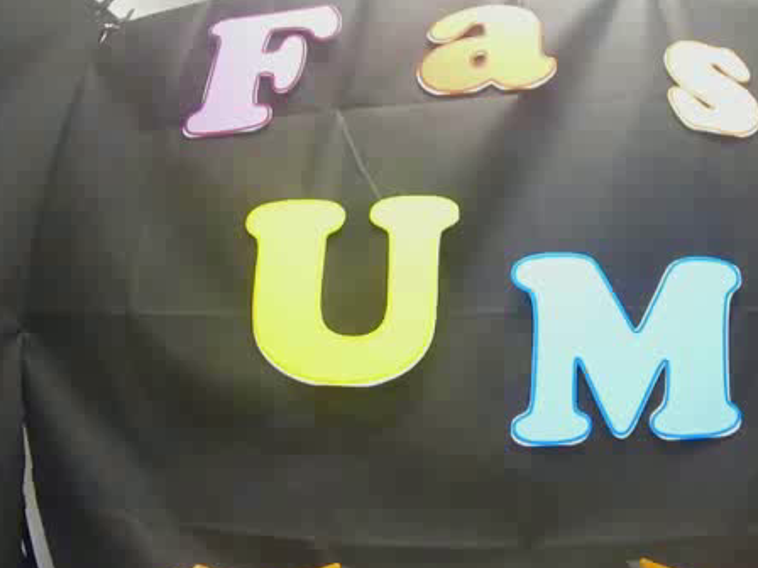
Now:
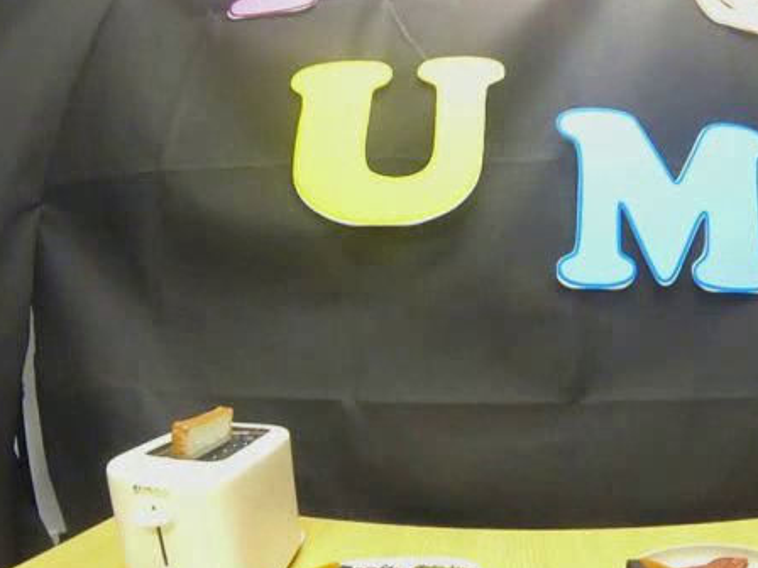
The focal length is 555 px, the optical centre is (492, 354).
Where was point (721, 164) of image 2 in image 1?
[686, 306]
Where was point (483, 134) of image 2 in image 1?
[437, 287]
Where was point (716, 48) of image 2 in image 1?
[689, 158]
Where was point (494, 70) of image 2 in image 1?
[448, 211]
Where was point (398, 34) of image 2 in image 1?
[352, 163]
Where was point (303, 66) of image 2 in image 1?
[257, 203]
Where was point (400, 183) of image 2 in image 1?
[356, 343]
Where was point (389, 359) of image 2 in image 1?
[354, 508]
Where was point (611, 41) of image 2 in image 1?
[575, 161]
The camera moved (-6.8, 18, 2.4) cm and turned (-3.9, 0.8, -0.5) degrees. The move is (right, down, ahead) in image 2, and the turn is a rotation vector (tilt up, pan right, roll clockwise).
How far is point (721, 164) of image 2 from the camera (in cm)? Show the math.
In image 1: (686, 306)
Lens distortion: too large to triangulate
Estimated depth ≈ 69.8 cm
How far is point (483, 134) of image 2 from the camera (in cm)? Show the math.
In image 1: (437, 287)
Lens distortion: too large to triangulate
Estimated depth ≈ 68.5 cm
